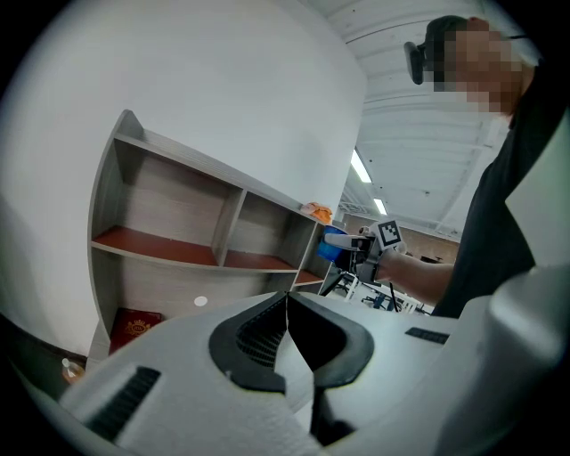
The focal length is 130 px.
Measured from the camera, the small white round disc @ x=199, y=301 is 415 mm away.
In camera coordinates, the point at x=184, y=187 has a depth of 318 mm.
Relative to the camera, the point at x=310, y=158 sits at a depth of 586 mm.
When the point at x=373, y=214 and the point at x=364, y=126 are compared by distance to the camera, the closer is the point at x=364, y=126.
By my estimate, the point at x=226, y=261 is 359 mm from the camera.
The point at x=293, y=118 has a depth from the camera of 473 mm.
